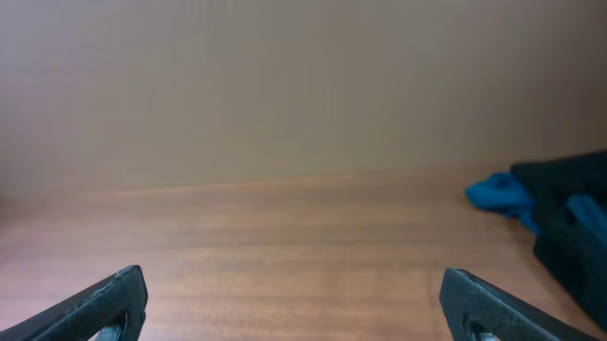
**closer one? the point at <262, 266> / the point at <253, 166>
[A] the point at <253, 166> [B] the point at <262, 266>**
[B] the point at <262, 266>

**closer one? the point at <67, 203> / the point at <348, 233>
[A] the point at <348, 233> [B] the point at <67, 203>**
[A] the point at <348, 233>

**closer one? the point at <66, 113> / the point at <359, 243>
[A] the point at <359, 243> [B] the point at <66, 113>**
[A] the point at <359, 243>

**The point at <359, 243> and the point at <253, 166>: distance?
[A] 220 millimetres [B] 310 millimetres**
[B] 310 millimetres

**The point at <301, 27>: less than 950 millimetres from camera?
[A] Yes [B] No**
[A] Yes

